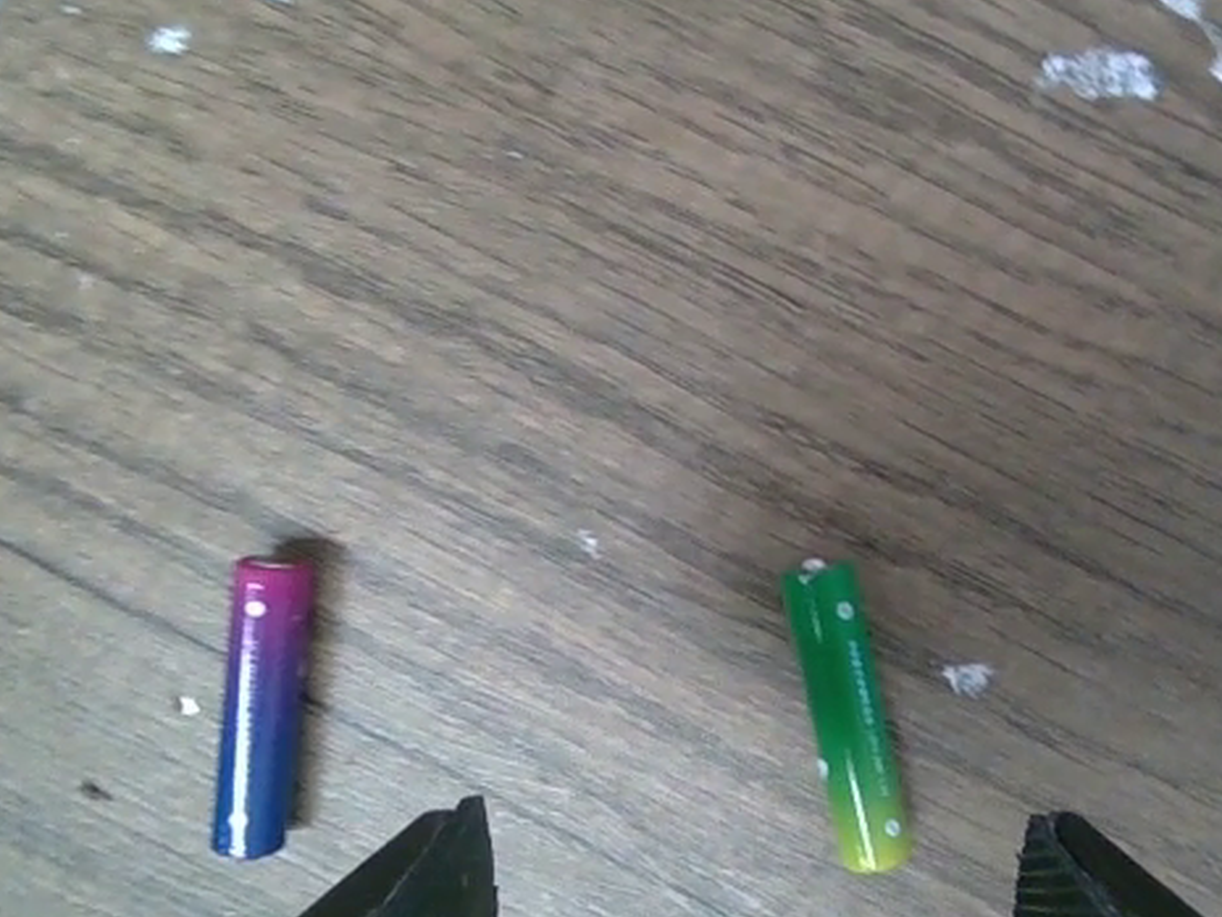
Query: To grasp the green battery at (821, 592), what opening width is needed?
Result: Around 0.4 inches.
Query: Need to know how long the purple-blue battery at (271, 613) is before moving on.
Result: Around 1.7 inches.
Query: How much length does the green battery at (821, 592) have?
Result: Around 1.7 inches.
